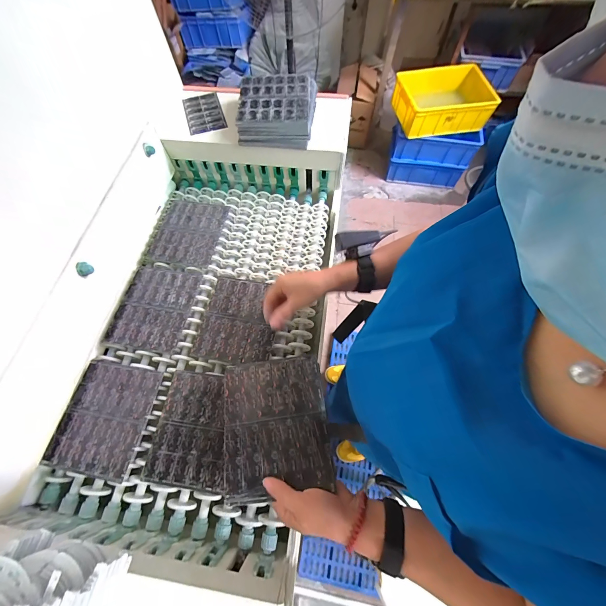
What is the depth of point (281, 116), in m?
0.604
